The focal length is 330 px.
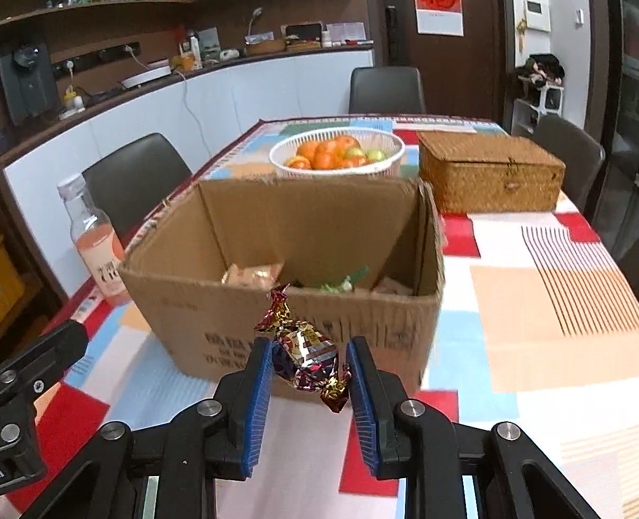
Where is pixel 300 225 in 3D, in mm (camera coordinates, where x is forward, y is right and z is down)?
(330, -19, -34)

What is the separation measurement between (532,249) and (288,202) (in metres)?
0.361

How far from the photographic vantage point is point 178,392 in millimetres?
295

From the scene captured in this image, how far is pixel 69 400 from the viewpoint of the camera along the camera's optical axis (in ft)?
0.915

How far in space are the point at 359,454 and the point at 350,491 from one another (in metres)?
0.034

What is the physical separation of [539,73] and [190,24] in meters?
2.416

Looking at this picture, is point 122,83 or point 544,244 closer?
point 544,244

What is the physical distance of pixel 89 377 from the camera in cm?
30.9

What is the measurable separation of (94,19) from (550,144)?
6.724ft

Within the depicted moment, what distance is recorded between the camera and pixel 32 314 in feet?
2.792

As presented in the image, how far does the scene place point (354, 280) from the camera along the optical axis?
0.359 meters

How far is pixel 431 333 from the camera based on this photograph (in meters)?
0.184

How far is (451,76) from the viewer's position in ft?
6.414

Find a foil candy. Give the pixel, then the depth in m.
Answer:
(305, 349), 0.114 m

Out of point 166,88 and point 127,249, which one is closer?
point 127,249

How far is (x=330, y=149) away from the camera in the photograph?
0.606 metres

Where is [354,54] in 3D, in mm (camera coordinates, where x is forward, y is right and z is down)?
(1627, 210, -1185)

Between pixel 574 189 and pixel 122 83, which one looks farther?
pixel 122 83

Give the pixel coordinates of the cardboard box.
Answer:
[305, 275]
